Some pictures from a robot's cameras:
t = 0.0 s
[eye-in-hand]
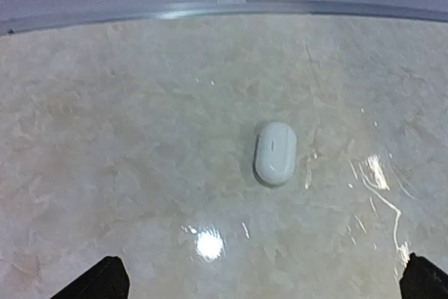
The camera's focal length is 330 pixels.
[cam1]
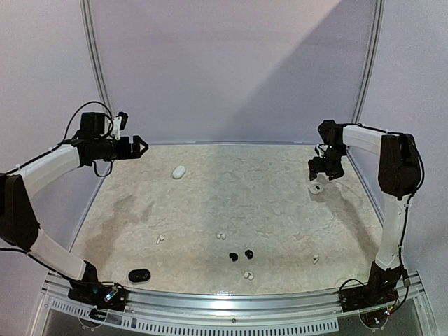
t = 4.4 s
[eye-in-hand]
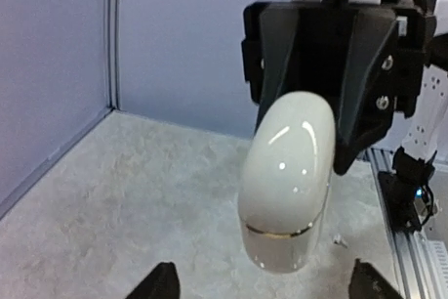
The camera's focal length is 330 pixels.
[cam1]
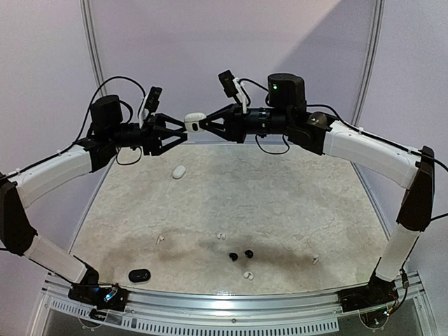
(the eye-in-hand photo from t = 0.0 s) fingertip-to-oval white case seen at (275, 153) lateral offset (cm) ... 1.2 right
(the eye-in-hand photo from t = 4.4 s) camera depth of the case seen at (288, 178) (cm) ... 7.2
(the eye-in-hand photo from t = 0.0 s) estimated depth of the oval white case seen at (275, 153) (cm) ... 32.8
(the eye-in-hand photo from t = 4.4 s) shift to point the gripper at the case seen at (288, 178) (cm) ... 0.5 right, then 4.3 up
